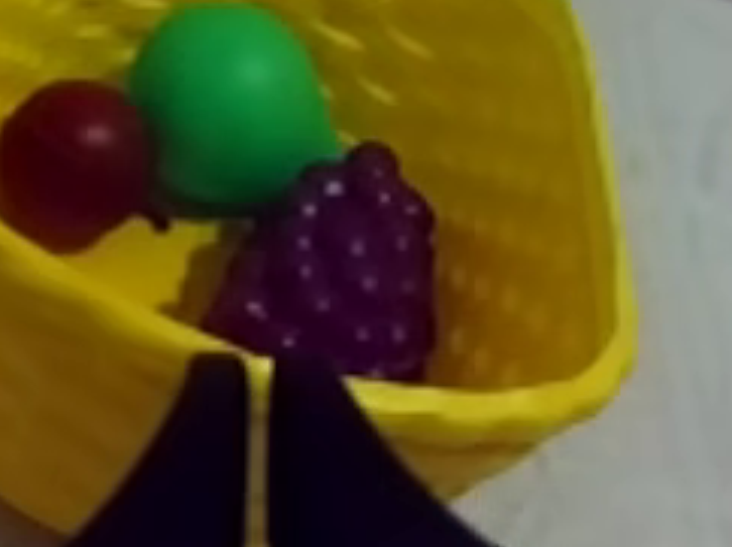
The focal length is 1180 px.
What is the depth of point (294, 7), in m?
0.411
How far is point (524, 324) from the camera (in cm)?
30.8
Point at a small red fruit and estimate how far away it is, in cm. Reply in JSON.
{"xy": [74, 155], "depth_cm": 33.9}
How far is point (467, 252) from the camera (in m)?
0.352
